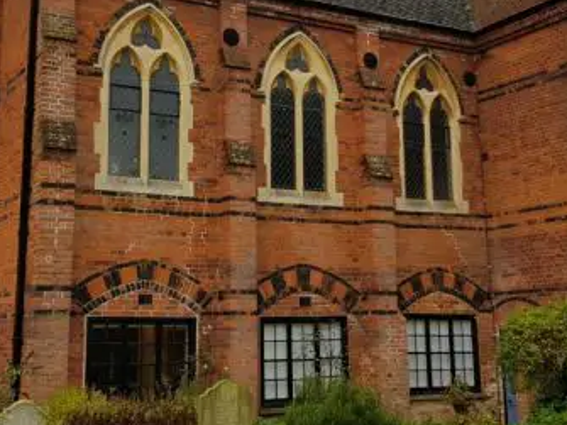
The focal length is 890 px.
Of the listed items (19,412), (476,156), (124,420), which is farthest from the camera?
(476,156)

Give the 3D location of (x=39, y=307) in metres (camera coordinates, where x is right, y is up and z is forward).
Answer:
(-4.00, -1.54, 14.75)

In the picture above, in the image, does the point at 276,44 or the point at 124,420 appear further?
the point at 276,44

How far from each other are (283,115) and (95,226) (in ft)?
15.7

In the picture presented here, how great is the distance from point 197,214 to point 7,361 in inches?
165

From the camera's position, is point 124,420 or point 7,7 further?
point 7,7

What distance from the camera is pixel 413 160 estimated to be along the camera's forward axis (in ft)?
64.9

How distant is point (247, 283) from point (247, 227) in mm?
1054

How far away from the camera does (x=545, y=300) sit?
18519mm

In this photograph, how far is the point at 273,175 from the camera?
59.2 feet

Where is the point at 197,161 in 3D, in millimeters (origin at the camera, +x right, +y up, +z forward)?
(-1654, 980, 16992)

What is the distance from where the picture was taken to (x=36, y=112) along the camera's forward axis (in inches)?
608

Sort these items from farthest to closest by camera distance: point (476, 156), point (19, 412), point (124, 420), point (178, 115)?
point (476, 156) → point (178, 115) → point (124, 420) → point (19, 412)

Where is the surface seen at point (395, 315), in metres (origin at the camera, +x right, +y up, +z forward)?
(2.27, -2.09, 18.23)

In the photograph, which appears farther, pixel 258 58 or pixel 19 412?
pixel 258 58

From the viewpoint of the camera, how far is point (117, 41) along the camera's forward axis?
647 inches

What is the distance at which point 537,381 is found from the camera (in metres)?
16.9

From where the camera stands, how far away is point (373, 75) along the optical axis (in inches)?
746

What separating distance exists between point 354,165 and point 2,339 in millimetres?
7768

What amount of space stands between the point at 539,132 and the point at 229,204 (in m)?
7.15

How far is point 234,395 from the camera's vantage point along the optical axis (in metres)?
12.9

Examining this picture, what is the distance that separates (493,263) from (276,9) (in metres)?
7.37

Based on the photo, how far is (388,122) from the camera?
19.1 m
